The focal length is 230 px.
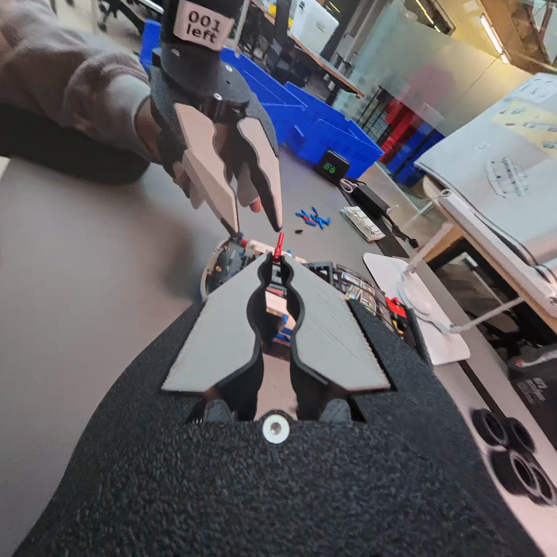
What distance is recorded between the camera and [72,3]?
2224mm

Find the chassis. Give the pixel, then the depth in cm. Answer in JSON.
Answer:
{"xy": [229, 262], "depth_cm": 24.1}

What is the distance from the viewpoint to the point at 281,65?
9.554 ft

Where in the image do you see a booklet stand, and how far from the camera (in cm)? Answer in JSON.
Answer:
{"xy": [422, 301], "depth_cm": 44.1}

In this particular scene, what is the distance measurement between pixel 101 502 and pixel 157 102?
207 millimetres

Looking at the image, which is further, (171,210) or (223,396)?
(171,210)

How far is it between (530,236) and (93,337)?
1.538 ft

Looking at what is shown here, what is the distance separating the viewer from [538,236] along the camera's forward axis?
279 millimetres

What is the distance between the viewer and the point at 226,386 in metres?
0.07

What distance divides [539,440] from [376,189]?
3.60 metres

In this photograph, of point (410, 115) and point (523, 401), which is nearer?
point (523, 401)

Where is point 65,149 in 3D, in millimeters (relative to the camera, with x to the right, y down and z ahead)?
(-231, -140, 254)

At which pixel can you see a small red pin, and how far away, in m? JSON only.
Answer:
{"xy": [278, 245], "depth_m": 0.154}

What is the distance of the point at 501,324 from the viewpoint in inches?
98.45

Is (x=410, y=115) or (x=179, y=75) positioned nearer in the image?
(x=179, y=75)

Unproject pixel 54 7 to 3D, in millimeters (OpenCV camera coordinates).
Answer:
(-1597, -1934, 1666)

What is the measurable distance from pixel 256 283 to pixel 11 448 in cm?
16.8

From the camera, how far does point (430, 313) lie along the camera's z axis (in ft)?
1.41

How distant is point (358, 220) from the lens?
0.52 m

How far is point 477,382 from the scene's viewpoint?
38.8cm
